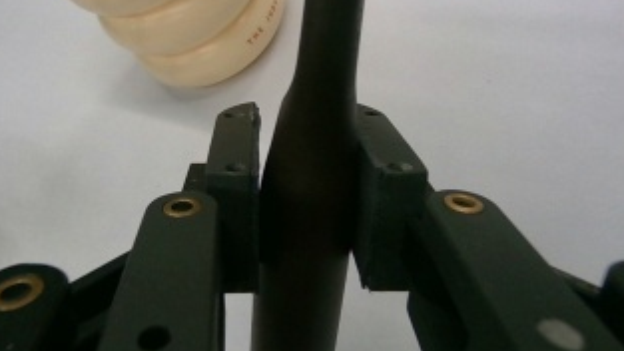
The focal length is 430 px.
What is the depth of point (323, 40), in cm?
8.1
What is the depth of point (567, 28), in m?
0.192
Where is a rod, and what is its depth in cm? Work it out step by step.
Pixel: (310, 182)
Edges: (273, 147), (358, 152)
Span in the image = sqrt((358 - 273)^2 + (152 - 147)^2) = 85 px
Physical span ≈ 1.7 cm
Depth = focal length * physical span / span in the image = 430 * 1.7 / 85 = 8.6 cm
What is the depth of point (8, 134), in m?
0.326
